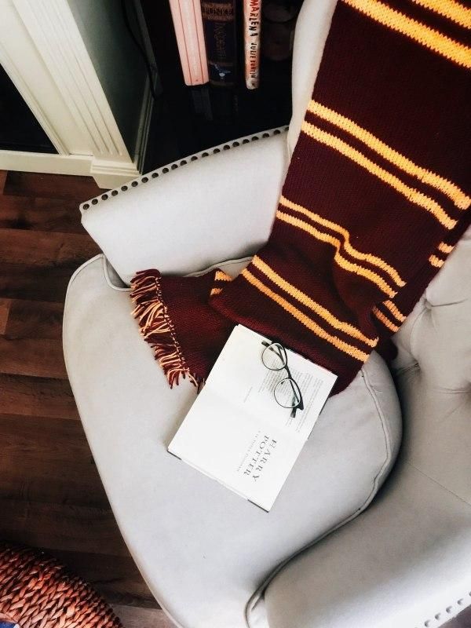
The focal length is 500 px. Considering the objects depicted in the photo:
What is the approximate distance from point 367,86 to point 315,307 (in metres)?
0.35

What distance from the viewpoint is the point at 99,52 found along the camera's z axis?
1.01 m

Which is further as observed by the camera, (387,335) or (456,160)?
(387,335)

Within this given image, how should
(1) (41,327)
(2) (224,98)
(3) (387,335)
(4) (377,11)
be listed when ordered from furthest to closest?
(1) (41,327)
(2) (224,98)
(3) (387,335)
(4) (377,11)

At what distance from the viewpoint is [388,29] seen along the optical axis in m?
0.58

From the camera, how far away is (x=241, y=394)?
79 cm

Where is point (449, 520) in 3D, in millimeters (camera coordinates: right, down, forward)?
(274, 265, 634)

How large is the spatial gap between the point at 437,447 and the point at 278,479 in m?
0.24

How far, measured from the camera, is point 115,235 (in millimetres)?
805

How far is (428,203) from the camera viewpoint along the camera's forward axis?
64 centimetres

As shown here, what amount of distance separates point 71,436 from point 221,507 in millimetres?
569

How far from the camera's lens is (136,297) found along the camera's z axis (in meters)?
0.85

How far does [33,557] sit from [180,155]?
98cm

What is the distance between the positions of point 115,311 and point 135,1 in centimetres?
76

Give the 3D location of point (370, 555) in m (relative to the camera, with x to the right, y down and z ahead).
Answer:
(0.18, 0.32, 0.66)

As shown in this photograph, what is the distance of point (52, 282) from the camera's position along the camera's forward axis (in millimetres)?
1310

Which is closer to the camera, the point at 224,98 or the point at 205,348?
the point at 205,348

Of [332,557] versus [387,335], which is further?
[387,335]

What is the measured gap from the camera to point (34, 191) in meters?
1.40

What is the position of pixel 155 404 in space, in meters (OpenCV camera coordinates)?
(-0.13, 0.15, 0.81)

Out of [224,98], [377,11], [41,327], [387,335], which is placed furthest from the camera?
[41,327]

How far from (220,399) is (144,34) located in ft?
3.17

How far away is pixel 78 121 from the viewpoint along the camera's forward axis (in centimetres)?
112
